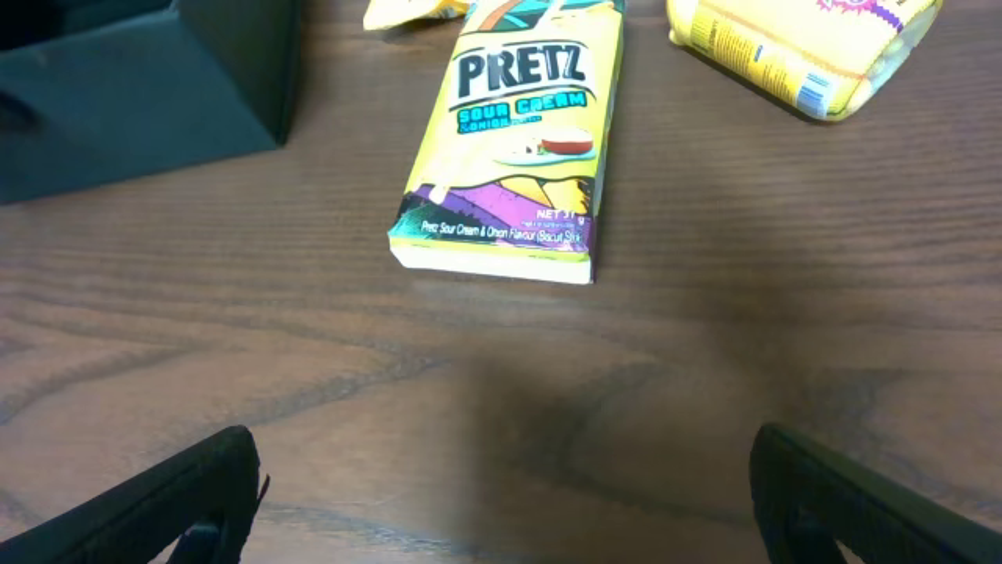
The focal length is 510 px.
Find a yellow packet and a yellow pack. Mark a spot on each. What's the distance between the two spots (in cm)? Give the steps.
Yellow packet: at (819, 49), depth: about 19.4 cm
Yellow pack: at (503, 195), depth: about 18.9 cm
Gap across the image: about 13.5 cm
Depth gap = 19.4 - 18.9 = 0.5 cm
Total distance = sqrt(gap across the image^2 + depth gap^2) = sqrt(13.5^2 + 0.5^2) = 13.5 cm
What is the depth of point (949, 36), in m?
0.232
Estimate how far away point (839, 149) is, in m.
0.213
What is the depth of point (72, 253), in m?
0.244
